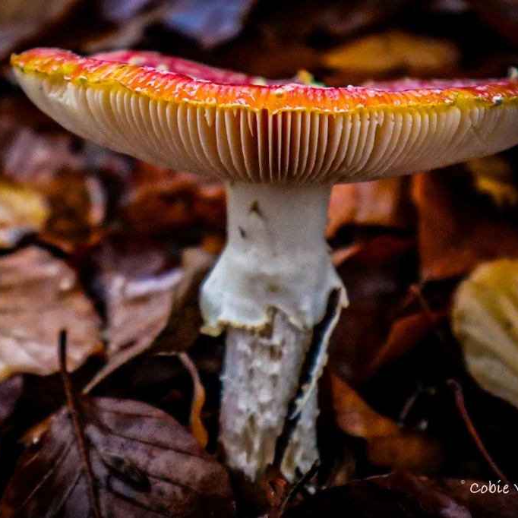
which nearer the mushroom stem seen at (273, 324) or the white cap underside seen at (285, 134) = The white cap underside
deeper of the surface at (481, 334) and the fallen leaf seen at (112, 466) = The surface at (481, 334)
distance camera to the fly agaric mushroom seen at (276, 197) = 20.3cm
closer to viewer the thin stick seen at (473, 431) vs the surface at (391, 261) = The thin stick seen at (473, 431)
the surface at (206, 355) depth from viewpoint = 25.1cm
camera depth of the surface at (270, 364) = 21.6cm
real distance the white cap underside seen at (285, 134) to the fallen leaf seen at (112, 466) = 9.1cm
